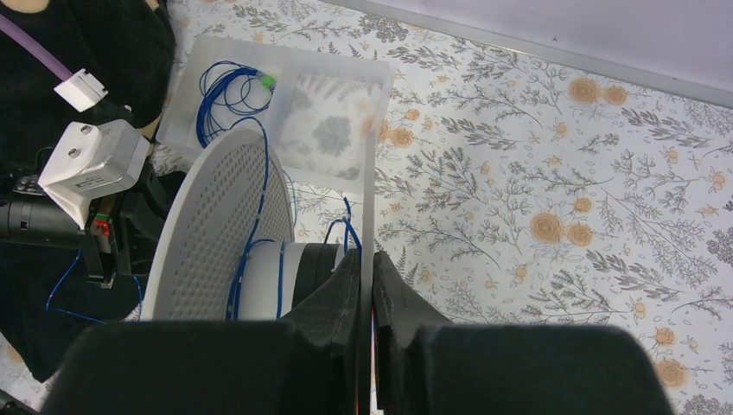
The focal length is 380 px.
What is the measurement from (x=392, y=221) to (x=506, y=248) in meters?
0.147

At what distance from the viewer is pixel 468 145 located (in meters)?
0.509

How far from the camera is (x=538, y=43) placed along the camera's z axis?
537 millimetres

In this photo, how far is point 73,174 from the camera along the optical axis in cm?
21.9

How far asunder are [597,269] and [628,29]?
1.016ft

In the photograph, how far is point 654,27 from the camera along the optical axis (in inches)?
18.12

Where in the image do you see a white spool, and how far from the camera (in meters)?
[216,225], 0.150 meters

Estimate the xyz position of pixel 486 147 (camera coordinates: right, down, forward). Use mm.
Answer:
(157, -87, 506)

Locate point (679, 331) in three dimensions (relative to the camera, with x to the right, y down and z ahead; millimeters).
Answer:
(357, 138, 426)

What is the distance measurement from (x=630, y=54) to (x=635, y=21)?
0.191 feet

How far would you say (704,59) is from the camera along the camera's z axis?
0.474 m

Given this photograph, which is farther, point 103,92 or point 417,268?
point 417,268

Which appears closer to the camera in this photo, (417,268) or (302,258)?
(302,258)

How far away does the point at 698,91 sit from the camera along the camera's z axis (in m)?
0.493

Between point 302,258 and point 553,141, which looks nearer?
point 302,258

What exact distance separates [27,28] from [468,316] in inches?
23.12

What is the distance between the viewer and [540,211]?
0.477 meters

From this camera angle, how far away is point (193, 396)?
0.030m
